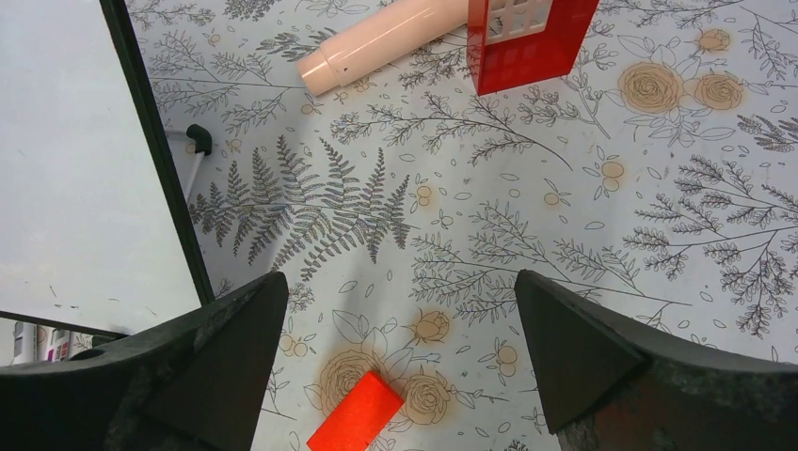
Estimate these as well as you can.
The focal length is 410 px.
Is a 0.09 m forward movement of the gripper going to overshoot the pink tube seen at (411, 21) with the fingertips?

no

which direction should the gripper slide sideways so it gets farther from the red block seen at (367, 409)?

right

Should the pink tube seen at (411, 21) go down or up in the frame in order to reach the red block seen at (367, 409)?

down

